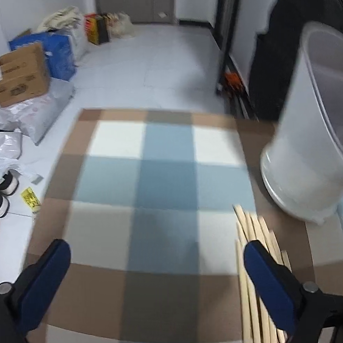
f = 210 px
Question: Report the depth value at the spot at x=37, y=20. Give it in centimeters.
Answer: 92.3 cm or so.

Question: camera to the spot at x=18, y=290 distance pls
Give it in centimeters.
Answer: 5.4 cm from the camera.

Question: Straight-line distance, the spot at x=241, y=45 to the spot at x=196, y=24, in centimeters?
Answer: Approximately 118.1 cm.

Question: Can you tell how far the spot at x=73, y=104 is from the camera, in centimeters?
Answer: About 94.6 cm from the camera.

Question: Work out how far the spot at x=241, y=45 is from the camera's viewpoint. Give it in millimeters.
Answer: The spot at x=241, y=45 sits about 1039 mm away.

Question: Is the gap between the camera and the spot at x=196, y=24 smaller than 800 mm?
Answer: Nope.

